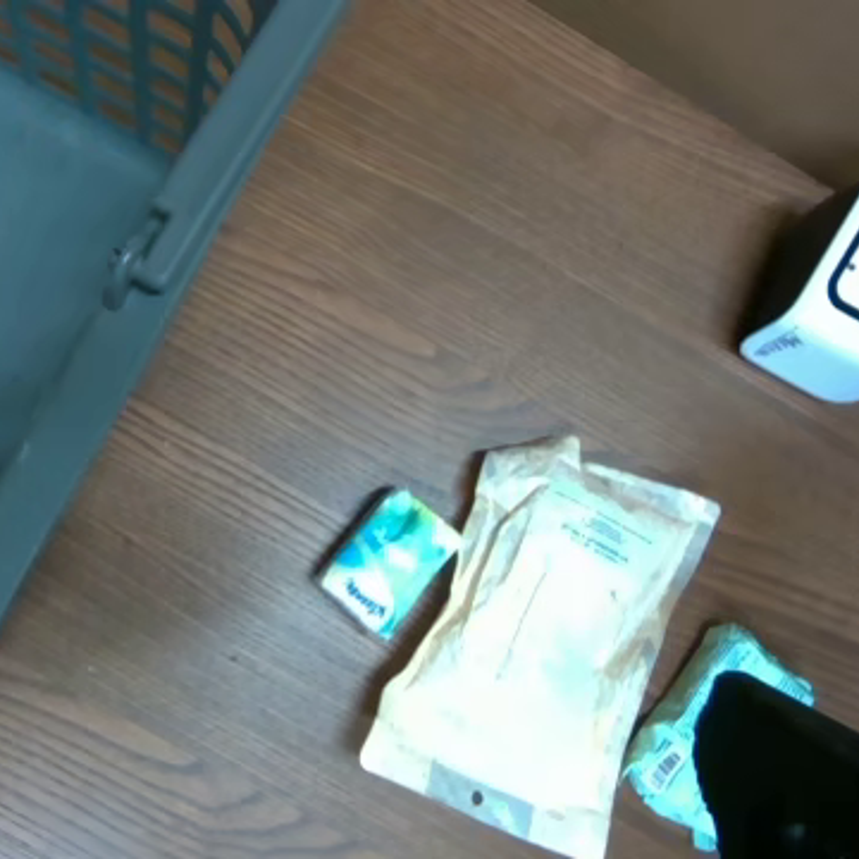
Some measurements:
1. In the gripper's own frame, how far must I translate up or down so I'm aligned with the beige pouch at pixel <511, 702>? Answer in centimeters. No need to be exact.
The TCP, moving up or down in the gripper's frame to center on the beige pouch at pixel <511, 702>, needs to go 26 centimeters down.
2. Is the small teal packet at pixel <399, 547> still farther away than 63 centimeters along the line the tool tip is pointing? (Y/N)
N.
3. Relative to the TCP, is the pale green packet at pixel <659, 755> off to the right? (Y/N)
Y.
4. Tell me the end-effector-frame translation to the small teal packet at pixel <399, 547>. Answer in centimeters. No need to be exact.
Shift 4 centimeters right, 18 centimeters down and 30 centimeters forward.
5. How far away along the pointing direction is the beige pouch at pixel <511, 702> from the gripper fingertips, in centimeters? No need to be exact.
Close to 25 centimeters.
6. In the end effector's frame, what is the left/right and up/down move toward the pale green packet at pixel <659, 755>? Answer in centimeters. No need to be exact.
To line the gripper up with the pale green packet at pixel <659, 755> in its own frame, it should move 20 centimeters right and 30 centimeters down.
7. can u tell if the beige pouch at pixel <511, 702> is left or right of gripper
I'd say right.
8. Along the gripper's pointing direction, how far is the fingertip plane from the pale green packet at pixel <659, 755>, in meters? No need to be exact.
About 0.25 meters.
